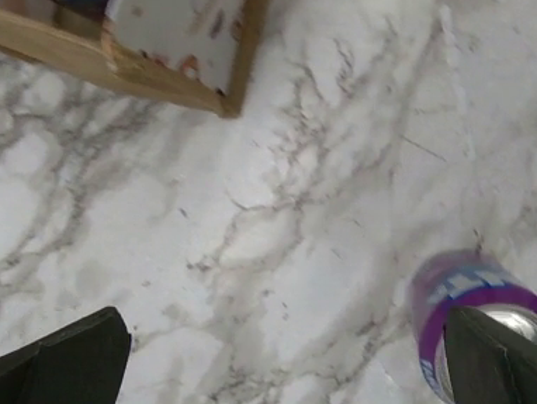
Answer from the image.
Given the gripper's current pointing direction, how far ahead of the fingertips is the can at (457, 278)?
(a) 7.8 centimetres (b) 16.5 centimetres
(a) 7.8 centimetres
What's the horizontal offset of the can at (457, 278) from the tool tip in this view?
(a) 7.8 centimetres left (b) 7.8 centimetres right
(b) 7.8 centimetres right
